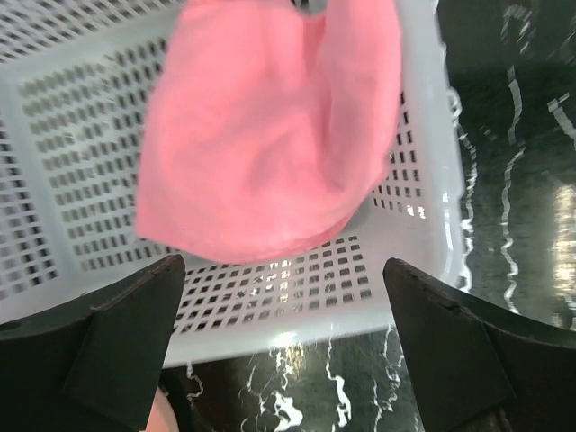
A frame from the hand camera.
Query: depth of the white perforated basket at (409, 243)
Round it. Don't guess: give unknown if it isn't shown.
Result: approximately 8 inches
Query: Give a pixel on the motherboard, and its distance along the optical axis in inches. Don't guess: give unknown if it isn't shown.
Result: unknown
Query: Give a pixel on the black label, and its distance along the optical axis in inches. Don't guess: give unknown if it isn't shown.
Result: unknown
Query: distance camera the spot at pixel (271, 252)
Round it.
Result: approximately 10 inches
